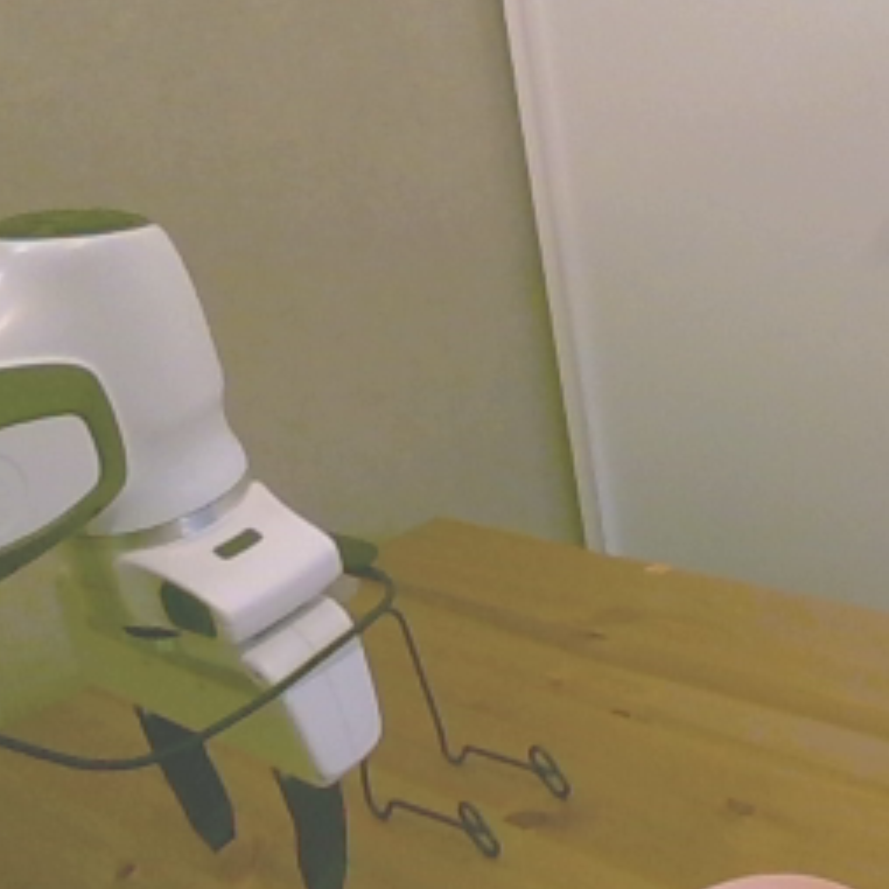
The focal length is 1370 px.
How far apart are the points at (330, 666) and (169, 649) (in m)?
0.10
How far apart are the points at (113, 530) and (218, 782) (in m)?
0.20
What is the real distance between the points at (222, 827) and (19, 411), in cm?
30.9
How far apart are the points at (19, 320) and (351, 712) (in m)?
0.22
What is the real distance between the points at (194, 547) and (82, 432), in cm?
8.1
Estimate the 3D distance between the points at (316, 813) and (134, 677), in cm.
11.6
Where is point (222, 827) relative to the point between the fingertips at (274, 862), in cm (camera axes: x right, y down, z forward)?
-3.3, -1.1, 2.1
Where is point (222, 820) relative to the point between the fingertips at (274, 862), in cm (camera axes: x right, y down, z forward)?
-3.3, -1.5, 2.1
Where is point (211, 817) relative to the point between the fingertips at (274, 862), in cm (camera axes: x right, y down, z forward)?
-3.7, -1.8, 1.5
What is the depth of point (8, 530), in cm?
52.1
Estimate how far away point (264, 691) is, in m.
0.61
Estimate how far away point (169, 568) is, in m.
0.59
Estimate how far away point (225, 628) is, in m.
0.57
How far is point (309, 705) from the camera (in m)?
0.59
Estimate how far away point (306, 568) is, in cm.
59.3
